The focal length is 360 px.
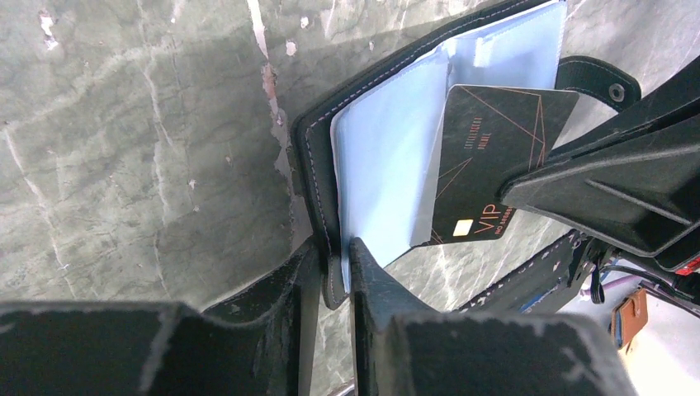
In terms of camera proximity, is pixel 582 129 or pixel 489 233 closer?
pixel 489 233

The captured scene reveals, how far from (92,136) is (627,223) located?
0.221 m

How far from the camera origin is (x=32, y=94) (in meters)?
0.082

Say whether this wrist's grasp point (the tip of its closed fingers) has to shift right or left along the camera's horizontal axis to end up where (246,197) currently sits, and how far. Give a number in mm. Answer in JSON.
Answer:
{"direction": "left", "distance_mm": 30}

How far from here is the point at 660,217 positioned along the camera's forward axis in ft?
0.544

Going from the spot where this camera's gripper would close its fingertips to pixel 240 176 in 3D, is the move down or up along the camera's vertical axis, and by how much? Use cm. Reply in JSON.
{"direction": "up", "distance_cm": 2.6}

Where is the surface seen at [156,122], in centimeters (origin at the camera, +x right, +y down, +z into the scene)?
(-5.4, -2.2, 9.9)

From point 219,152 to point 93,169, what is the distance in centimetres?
3.3

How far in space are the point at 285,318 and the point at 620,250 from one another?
0.433 m

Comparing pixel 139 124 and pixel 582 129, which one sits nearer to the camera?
pixel 139 124

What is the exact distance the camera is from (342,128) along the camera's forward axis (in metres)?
0.114

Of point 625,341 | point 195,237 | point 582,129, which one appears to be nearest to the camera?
point 195,237

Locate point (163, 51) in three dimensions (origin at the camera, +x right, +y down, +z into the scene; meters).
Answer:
(-0.048, -0.039, 0.092)

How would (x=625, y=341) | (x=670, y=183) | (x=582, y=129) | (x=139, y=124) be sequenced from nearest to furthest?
(x=139, y=124) → (x=670, y=183) → (x=582, y=129) → (x=625, y=341)

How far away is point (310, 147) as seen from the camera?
0.360 feet

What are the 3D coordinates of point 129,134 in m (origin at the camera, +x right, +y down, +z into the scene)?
(-0.060, -0.018, 0.096)

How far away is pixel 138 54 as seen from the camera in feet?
0.293

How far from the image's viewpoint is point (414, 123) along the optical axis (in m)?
0.138

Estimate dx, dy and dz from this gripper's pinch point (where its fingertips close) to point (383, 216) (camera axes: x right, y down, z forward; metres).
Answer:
(0.021, -0.010, 0.006)

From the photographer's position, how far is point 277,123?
0.389ft

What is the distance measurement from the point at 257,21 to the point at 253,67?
0.042 feet

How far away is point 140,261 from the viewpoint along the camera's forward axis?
0.114 metres

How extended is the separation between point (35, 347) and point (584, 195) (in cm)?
19.1

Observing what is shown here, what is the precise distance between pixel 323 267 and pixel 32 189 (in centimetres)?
9.6

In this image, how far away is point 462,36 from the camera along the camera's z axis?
0.135 meters

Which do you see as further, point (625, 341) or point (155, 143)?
point (625, 341)

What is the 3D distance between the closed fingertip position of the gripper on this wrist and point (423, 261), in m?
0.077
